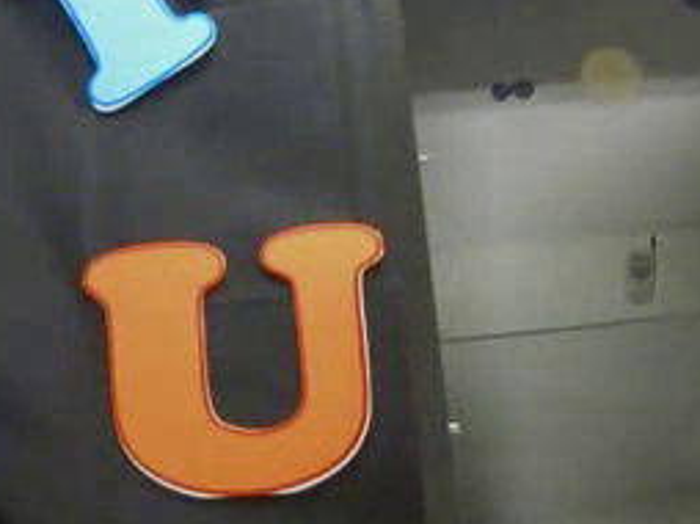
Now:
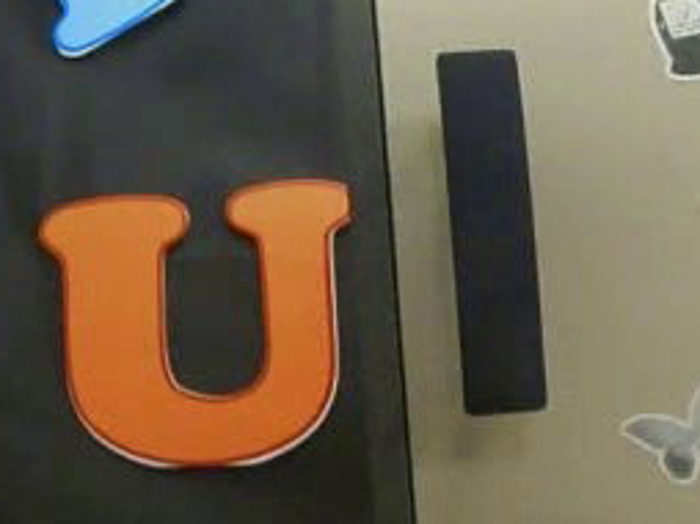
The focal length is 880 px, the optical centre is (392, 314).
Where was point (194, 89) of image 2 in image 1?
[223, 139]
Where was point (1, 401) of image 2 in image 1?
[51, 439]
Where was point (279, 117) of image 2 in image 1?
[307, 164]
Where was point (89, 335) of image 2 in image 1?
[133, 374]
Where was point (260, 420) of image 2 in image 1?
[299, 451]
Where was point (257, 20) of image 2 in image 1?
[281, 72]
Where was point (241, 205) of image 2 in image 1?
[274, 249]
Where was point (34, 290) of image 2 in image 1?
[79, 334]
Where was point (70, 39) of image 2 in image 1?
[103, 94]
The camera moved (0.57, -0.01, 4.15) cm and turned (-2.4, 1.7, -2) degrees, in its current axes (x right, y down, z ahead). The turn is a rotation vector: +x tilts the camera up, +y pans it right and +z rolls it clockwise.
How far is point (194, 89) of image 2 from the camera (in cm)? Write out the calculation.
Match in image 1: (223, 139)
Lens distortion: too large to triangulate
Depth ~ 82.0 cm
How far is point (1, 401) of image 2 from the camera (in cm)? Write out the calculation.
Match in image 1: (51, 439)
Lens distortion: too large to triangulate
Depth ~ 79.4 cm
